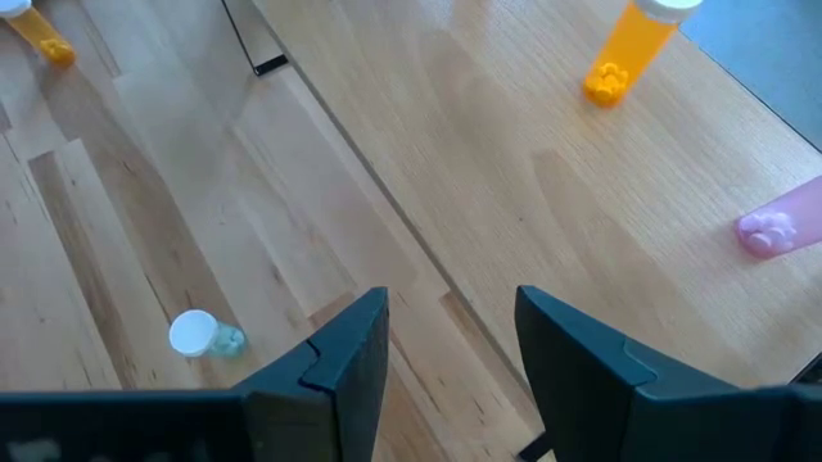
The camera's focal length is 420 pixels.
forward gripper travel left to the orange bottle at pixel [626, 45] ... 4 in
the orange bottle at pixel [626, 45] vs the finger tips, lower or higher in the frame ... higher
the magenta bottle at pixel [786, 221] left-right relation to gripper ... right
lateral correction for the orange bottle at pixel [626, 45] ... right
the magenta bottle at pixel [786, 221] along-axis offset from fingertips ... 3 in
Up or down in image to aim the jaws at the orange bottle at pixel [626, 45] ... up
